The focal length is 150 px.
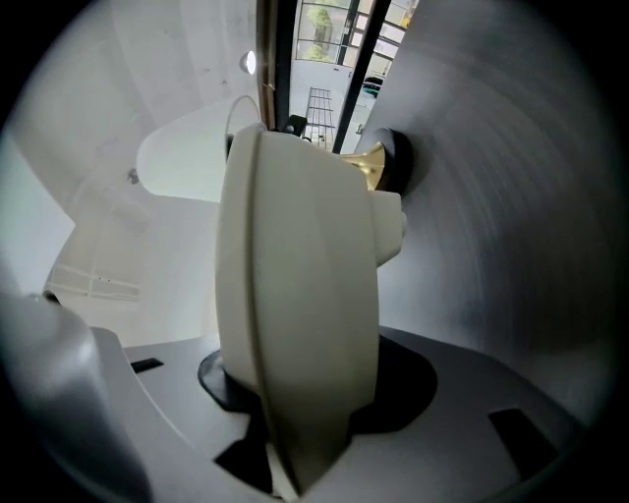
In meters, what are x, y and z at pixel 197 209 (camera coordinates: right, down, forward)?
(-2.115, -0.748, 2.171)

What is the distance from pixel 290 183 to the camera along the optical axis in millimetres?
86

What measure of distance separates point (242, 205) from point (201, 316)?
257.0 centimetres

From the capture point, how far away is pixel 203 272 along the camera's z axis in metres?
1.957

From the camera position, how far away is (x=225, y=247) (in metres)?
0.080

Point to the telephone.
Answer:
[296,286]

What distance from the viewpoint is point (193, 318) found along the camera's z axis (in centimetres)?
173.0

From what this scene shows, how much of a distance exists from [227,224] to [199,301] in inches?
100.54

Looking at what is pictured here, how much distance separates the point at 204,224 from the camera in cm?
215.0

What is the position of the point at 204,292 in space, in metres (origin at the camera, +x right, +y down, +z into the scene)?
(-1.674, 0.609, 1.890)

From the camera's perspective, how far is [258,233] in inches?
3.24

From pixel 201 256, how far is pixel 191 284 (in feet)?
1.509

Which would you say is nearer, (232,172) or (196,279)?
(232,172)

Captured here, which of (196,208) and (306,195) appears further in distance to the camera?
(196,208)

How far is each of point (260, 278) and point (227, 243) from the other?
0.029 m

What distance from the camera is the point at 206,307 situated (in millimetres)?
1850

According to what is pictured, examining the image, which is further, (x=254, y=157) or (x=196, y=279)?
(x=196, y=279)

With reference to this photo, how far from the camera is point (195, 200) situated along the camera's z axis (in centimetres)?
220.1
